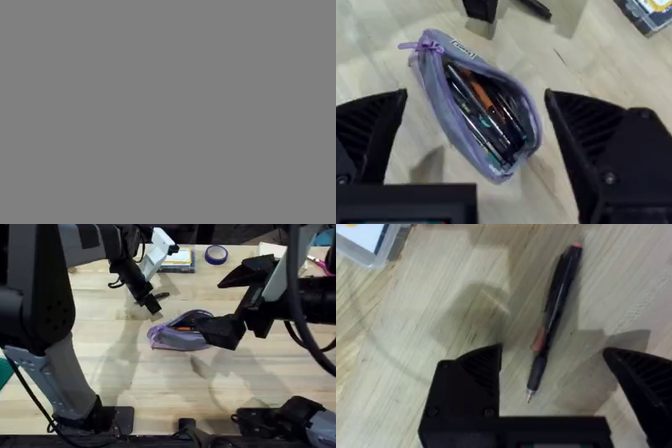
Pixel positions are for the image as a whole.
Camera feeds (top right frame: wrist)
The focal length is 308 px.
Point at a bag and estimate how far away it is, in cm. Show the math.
Pixel: (478, 111)
Edge pixels: (429, 28), (518, 161)
Apparent span = √((518 − 429)² + (161 − 28)²) = 160 px
Physical span ≈ 20.9 cm
Distance = focal length × physical span / apparent span = 308 × 20.9 / 160 = 40.2 cm
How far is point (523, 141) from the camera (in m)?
0.40
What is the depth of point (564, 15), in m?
0.50
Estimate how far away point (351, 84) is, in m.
0.45
